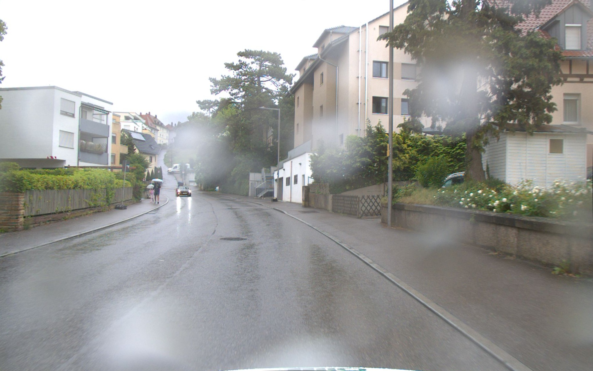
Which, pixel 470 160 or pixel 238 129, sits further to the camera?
pixel 238 129

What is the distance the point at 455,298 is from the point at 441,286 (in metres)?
0.83

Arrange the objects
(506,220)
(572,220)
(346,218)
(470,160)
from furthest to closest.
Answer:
(346,218), (470,160), (506,220), (572,220)

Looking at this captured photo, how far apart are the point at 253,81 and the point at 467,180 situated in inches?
2118

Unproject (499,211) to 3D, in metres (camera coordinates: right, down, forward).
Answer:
(4.26, 0.59, 10.72)

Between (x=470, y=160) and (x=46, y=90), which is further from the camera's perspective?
(x=46, y=90)

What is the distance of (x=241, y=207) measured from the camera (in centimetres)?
3511

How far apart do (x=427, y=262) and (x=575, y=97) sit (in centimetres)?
1797

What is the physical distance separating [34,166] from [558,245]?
48.0 m

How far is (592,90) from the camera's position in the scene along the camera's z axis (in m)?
23.1

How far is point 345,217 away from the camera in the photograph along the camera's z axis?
22.8 metres

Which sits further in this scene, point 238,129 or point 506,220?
point 238,129

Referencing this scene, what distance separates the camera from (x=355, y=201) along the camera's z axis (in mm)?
27353

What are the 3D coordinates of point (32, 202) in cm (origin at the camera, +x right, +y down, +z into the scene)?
(-862, 60, 1599)

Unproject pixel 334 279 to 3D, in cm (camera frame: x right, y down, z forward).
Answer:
(56, 156, 840)

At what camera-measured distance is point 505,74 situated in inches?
648

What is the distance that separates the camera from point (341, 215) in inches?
980

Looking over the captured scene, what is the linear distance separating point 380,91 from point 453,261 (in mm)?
32368

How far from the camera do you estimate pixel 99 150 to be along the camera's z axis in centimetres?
4974

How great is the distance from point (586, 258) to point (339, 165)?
20377mm

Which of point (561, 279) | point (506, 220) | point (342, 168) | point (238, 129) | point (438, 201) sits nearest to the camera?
point (561, 279)

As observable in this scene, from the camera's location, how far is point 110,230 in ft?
57.0

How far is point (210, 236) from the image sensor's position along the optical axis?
1539cm
